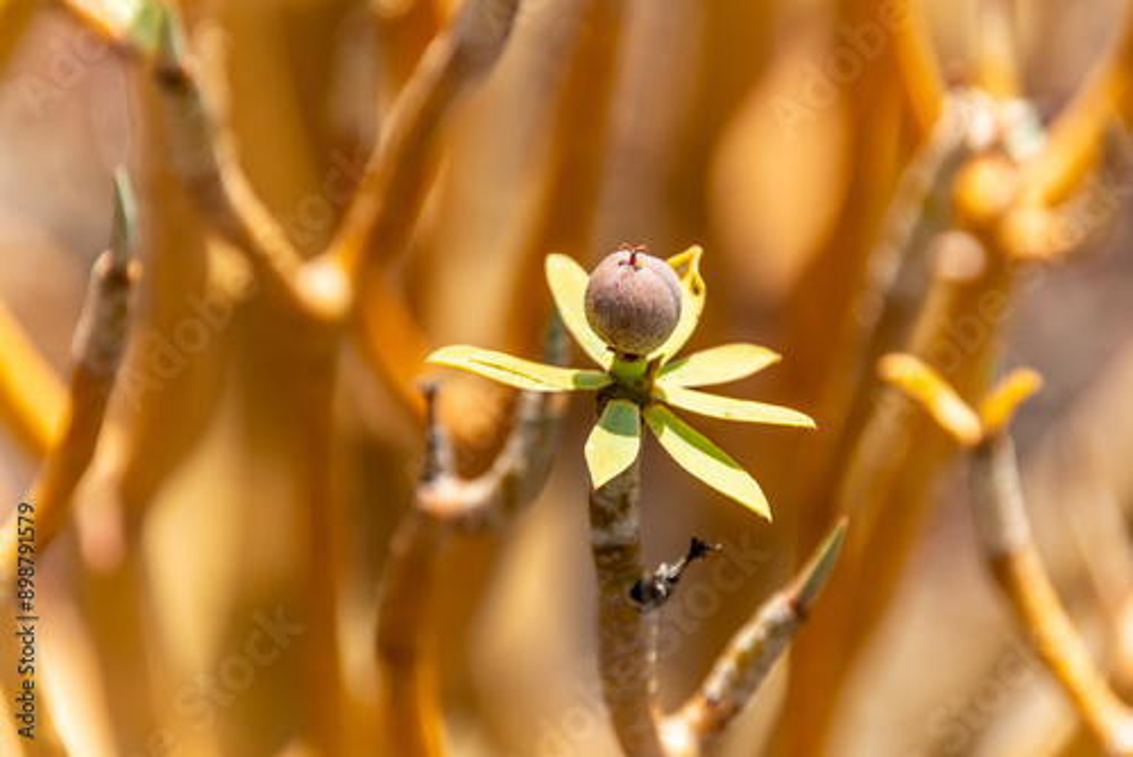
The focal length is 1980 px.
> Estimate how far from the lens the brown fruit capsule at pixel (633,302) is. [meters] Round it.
0.20 m
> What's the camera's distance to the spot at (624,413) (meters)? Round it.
0.21 m
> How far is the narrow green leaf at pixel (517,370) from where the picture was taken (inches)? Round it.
8 in
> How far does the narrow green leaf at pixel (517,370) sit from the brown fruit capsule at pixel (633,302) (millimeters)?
15 mm
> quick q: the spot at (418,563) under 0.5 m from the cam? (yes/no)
yes
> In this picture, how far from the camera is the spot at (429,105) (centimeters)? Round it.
30 cm
